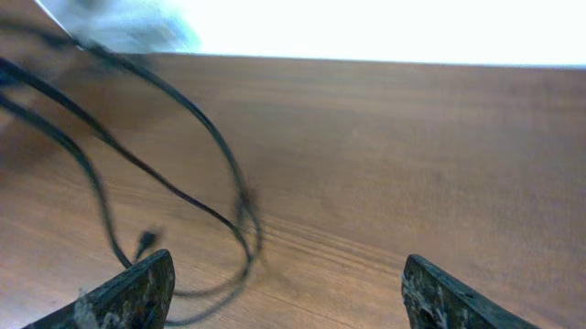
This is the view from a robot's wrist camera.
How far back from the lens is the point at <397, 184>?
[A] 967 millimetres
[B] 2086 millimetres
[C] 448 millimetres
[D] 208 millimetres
C
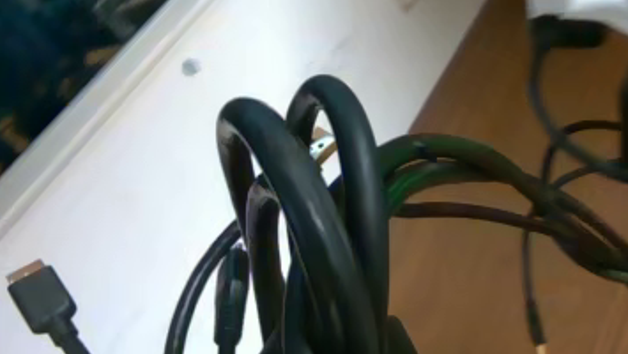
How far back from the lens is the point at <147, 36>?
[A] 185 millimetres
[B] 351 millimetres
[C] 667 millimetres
C
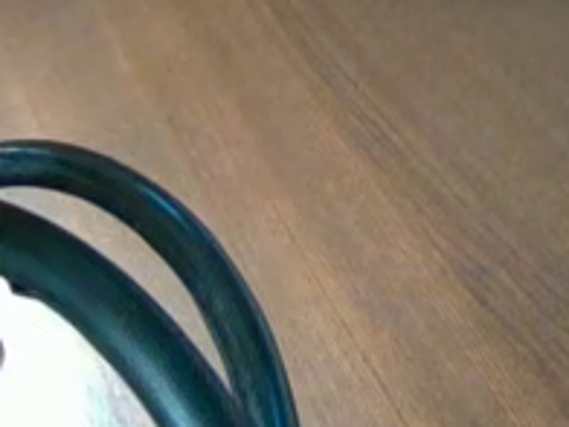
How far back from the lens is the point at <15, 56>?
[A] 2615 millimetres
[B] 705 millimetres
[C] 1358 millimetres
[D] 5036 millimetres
B
